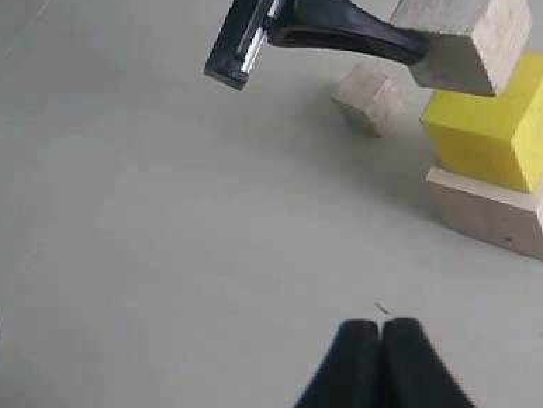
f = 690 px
Prompt: Relative to the smallest wood cube at pixel (366, 99), is the small wood cube at pixel (463, 0) farther from or closer to the camera?
Response: Closer.

Prompt: right or left: where does the smallest wood cube at pixel (366, 99) have to go to get to the small wood cube at pixel (463, 0)?
Response: Right.

Prompt: Within the camera frame, is the smallest wood cube at pixel (366, 99) situated up or down from the small wood cube at pixel (463, 0)?
Response: Down.

Prompt: Hey, can you tell me if the smallest wood cube at pixel (366, 99) is wider than 3 centimetres? Answer yes or no.
Response: Yes.

